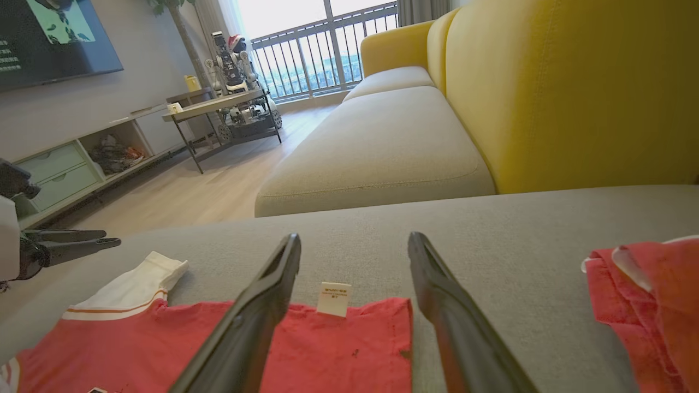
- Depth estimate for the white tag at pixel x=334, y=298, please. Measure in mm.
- 257 millimetres.
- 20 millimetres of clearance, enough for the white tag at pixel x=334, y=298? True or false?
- False.
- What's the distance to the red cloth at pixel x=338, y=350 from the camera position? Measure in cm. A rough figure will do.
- 21 centimetres.
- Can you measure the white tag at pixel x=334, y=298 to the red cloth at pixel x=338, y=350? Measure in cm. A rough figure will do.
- 5 centimetres.
